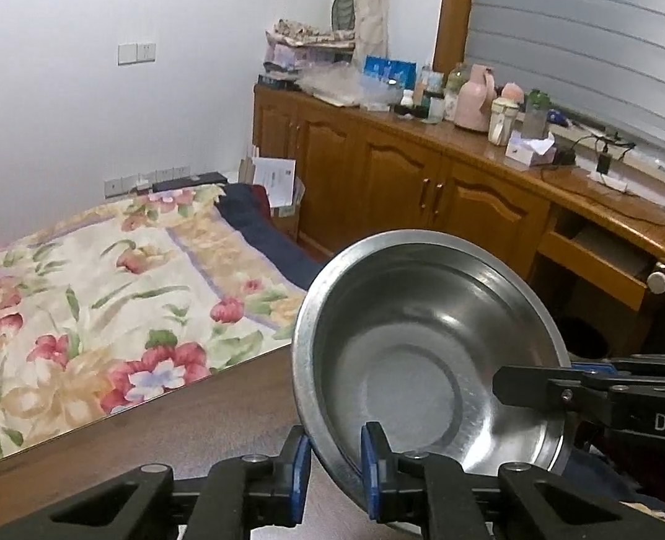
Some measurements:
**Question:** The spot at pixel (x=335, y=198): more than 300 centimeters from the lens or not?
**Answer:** No.

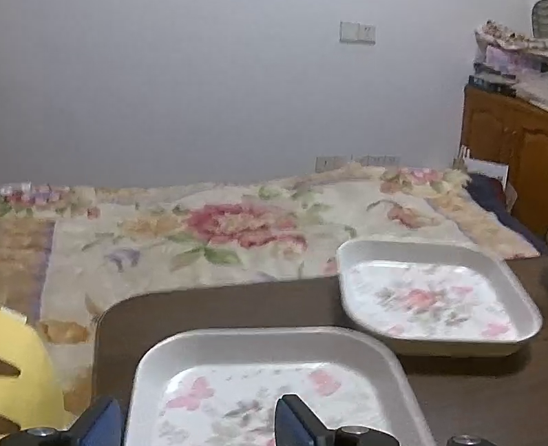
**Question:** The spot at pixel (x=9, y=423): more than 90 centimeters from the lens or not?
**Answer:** No.

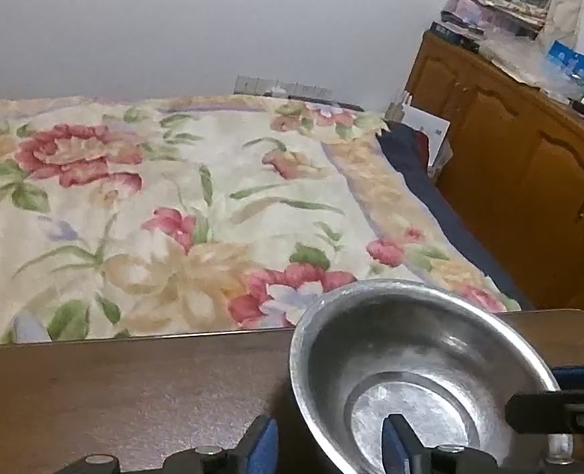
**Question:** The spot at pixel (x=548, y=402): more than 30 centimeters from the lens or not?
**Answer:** No.

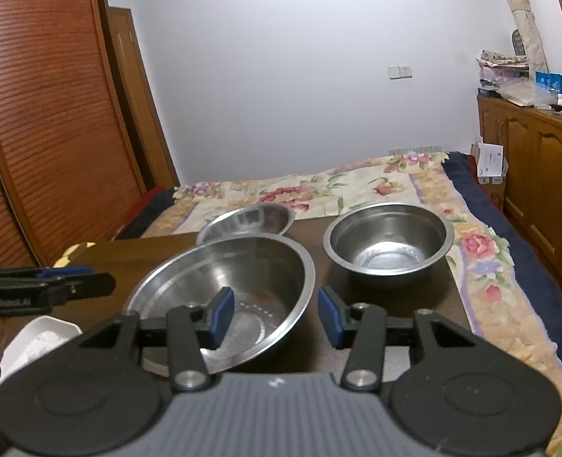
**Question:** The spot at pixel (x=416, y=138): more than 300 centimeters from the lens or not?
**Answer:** No.

